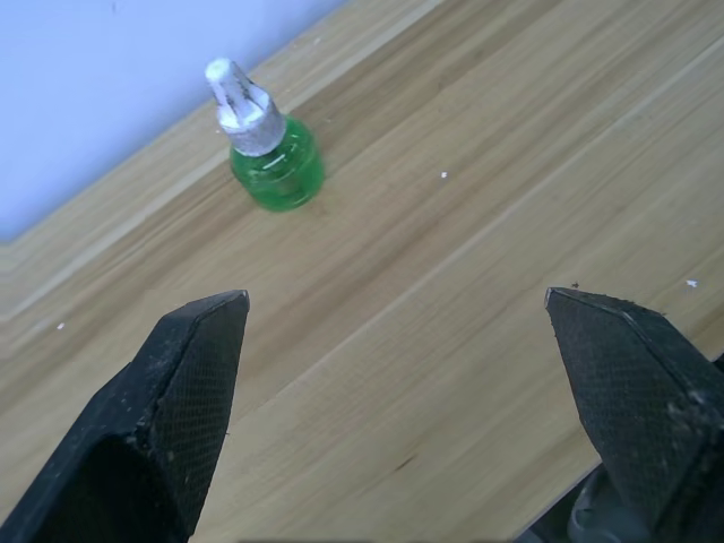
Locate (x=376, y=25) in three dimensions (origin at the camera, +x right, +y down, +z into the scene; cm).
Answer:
(1.2, -16.4, 30.2)

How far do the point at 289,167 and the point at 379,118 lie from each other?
0.072 m

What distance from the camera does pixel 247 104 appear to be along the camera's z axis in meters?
0.212

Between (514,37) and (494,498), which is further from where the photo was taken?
(514,37)

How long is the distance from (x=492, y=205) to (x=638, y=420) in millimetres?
175

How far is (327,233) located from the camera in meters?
0.246

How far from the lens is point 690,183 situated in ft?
0.716

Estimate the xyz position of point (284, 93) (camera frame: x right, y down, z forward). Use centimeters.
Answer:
(-4.9, -11.6, 29.7)

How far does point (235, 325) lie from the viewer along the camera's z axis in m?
0.094

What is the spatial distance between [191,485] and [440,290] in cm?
16.8

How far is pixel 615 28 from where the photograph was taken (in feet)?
0.850

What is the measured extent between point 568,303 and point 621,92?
0.209 metres

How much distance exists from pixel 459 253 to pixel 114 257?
0.676 feet

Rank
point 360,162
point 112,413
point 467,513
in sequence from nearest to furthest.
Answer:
point 112,413 < point 467,513 < point 360,162

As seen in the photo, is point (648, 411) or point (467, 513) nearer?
point (648, 411)

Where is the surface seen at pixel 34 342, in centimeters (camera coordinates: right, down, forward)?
(-18.9, 4.4, 25.8)

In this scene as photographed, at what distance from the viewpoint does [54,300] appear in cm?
26.8

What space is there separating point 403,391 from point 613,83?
206 millimetres

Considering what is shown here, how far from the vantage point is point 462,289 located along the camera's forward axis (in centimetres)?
22.0

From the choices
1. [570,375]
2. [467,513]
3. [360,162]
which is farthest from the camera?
[360,162]

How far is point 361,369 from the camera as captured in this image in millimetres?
214

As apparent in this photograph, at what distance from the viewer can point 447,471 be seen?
0.190 meters
